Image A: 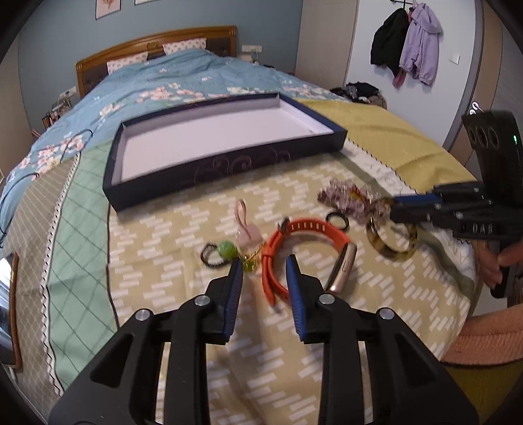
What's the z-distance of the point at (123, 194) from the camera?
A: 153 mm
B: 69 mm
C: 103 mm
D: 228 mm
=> A
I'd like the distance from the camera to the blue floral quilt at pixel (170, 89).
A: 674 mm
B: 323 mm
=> A
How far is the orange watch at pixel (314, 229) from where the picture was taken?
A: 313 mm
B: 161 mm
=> B
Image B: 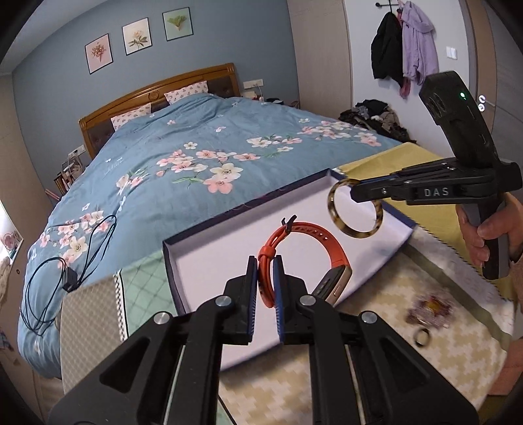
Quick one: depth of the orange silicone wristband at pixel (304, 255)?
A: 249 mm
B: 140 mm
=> A
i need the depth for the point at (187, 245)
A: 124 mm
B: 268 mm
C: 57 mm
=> B
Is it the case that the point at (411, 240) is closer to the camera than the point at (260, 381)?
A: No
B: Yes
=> A
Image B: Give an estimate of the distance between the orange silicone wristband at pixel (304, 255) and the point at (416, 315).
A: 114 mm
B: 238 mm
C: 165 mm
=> C
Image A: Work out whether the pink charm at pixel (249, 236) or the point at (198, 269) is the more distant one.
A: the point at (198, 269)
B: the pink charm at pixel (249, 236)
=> B
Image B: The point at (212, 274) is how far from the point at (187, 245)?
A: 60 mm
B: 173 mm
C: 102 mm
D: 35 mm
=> A
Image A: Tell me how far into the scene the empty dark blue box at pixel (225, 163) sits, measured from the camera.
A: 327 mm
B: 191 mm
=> B
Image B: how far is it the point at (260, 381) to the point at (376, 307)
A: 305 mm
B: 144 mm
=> B
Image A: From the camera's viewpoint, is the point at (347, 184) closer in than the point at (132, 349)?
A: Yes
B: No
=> B
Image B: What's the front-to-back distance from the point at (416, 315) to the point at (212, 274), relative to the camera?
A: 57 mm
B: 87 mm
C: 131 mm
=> B
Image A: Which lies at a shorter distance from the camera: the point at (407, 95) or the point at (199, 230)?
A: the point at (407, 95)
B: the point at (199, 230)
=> B
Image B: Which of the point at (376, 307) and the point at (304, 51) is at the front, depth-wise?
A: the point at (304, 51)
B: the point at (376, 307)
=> B
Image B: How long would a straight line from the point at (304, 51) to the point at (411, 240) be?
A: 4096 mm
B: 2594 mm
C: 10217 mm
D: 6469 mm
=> B
